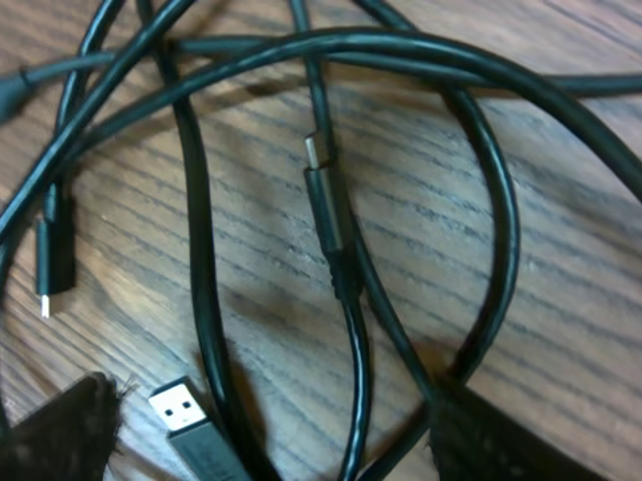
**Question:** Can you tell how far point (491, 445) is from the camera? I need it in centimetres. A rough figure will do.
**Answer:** 7 centimeters

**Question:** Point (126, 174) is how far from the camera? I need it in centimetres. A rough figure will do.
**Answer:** 13 centimeters

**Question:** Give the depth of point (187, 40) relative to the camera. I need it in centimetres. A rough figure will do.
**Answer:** 12 centimeters

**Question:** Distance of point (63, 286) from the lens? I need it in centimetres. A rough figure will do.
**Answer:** 13 centimeters

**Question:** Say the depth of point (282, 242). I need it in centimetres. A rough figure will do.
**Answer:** 13 centimeters

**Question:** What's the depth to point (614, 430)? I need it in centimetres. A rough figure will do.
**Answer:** 12 centimeters

